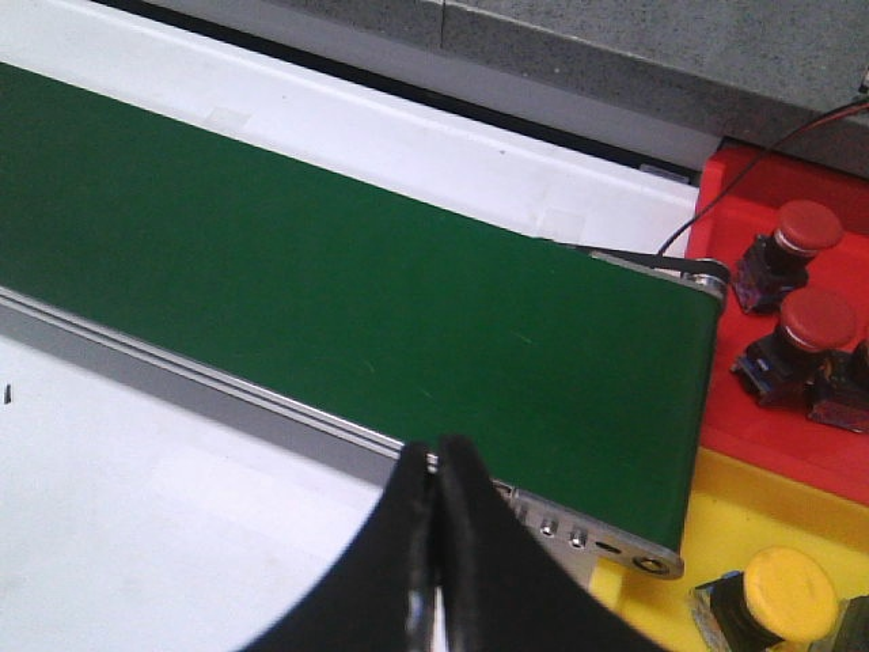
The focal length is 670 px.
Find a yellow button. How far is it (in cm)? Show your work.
Location: (792, 601)
Edge pixels: (766, 626), (814, 562)
Apparent span = sqrt((814 - 766)**2 + (626 - 562)**2) = 80 px
Actual span ~ 3.5 cm
Distance = focal length * actual span / apparent span = 670 * 3.5 / 80 = 29.3 cm
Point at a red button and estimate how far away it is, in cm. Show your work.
Location: (819, 319)
Edge pixels: (818, 288), (818, 351)
Apparent span = 351 - 288 = 63 px
Actual span ~ 3.6 cm
Distance = focal length * actual span / apparent span = 670 * 3.6 / 63 = 38.3 cm
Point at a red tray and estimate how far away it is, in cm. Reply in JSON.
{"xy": [777, 440], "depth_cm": 39.9}
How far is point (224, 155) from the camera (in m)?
0.413
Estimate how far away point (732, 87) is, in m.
0.442
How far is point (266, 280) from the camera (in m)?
0.362
